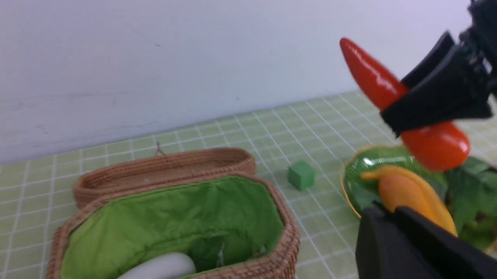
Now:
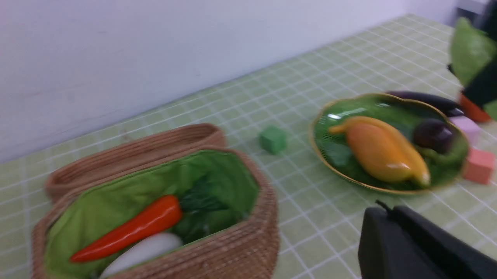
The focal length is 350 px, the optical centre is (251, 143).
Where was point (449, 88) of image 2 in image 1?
[489, 152]
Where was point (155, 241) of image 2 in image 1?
[169, 261]
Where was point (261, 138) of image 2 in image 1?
[290, 171]
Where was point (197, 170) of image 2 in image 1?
[222, 195]
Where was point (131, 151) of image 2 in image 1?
[161, 165]
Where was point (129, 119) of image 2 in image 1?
[163, 132]
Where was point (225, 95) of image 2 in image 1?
[259, 122]
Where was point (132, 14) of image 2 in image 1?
[185, 34]
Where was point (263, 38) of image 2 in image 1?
[306, 73]
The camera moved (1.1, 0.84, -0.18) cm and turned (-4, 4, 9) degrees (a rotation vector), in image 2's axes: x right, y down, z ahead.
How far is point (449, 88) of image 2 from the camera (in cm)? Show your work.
In image 1: (489, 152)
Lens distortion: small
Without the rotation = (489, 152) rotated by (4, -4, -9) degrees = (452, 94)
Disparity in y = 94 - 88 = 6 px, too small to triangulate
Estimated depth: about 72.2 cm
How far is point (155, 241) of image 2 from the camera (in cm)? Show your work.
In image 1: (169, 261)
Lens distortion: small
Without the rotation = (169, 261) rotated by (4, -4, -9) degrees = (163, 249)
Disparity in x = 163 - 155 = 8 px, too small to triangulate
Estimated depth: about 41.6 cm
